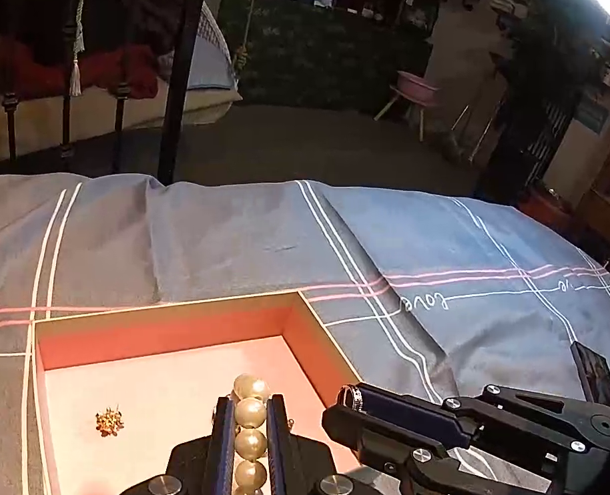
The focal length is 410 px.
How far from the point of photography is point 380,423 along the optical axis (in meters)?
0.150

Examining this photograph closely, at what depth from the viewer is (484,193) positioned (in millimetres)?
2435

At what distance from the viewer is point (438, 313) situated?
407 millimetres

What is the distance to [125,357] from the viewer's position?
265 millimetres

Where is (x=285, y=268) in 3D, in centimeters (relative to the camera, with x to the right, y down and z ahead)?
(-1.9, 2.1, 40.6)

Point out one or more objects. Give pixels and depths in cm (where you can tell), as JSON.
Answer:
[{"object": "pearl bracelet", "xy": [251, 447]}, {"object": "small gold ornament", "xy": [109, 422], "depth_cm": 21.9}]

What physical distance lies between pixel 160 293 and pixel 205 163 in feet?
4.564

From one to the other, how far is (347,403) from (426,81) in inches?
122.97

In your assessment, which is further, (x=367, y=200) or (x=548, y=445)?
(x=367, y=200)

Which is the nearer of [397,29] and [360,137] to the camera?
[360,137]

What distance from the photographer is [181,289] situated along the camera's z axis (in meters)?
0.342

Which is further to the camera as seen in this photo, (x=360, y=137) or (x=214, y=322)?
(x=360, y=137)

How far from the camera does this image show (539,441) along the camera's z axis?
0.137m

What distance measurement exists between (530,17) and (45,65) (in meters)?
2.784

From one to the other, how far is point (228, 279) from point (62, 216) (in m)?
0.180

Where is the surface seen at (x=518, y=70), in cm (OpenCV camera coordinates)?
(143.9, -120.9, 228.7)

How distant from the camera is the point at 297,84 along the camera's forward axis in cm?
249.8

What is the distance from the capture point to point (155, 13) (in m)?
1.283
